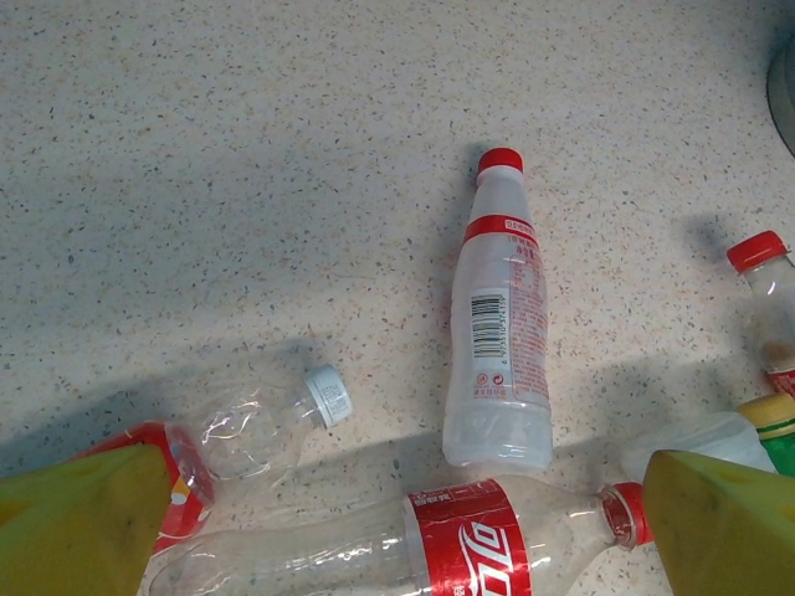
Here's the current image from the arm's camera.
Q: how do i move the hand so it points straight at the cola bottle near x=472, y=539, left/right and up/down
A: About 3.1cm to the right and 11.9cm down.
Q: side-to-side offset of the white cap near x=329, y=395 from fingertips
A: I'd say 3.8cm to the left.
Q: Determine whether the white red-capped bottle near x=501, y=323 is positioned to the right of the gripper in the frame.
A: Yes.
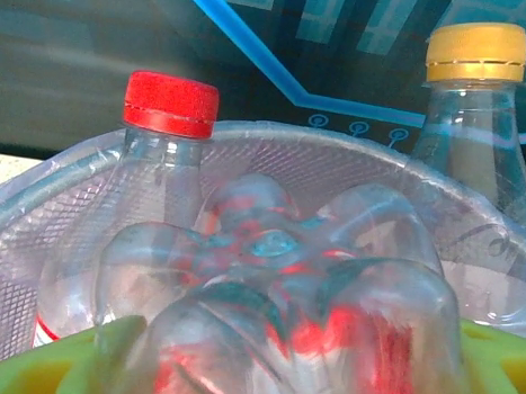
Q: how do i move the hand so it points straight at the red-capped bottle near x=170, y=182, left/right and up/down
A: About 3.9cm to the left and 0.3cm up.
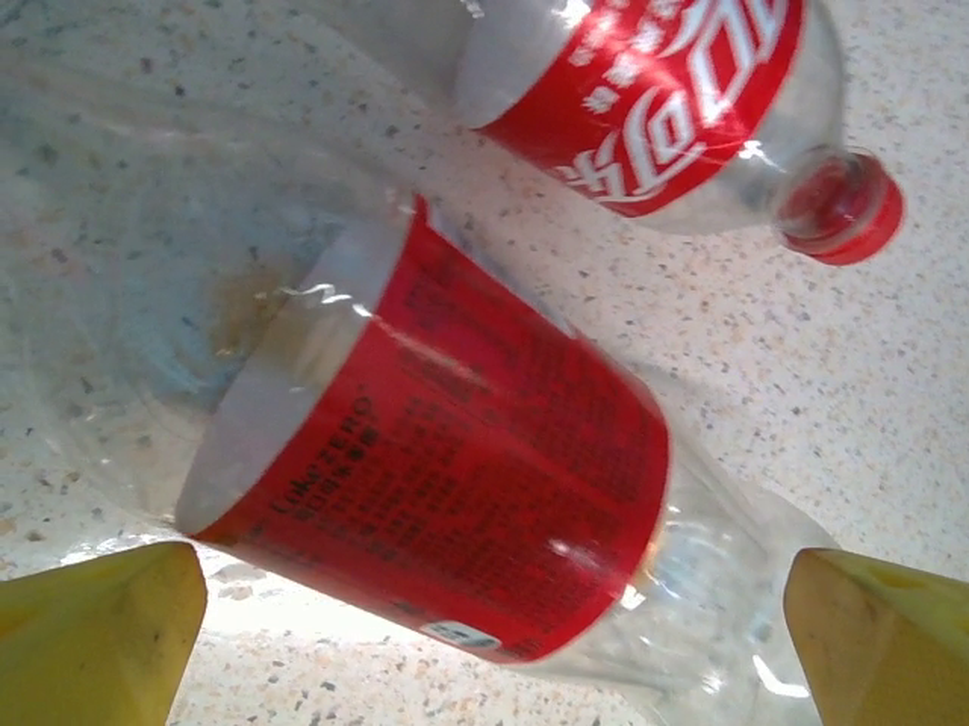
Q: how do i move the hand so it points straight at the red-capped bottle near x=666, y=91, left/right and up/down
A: About 3.1cm to the right and 6.8cm up.
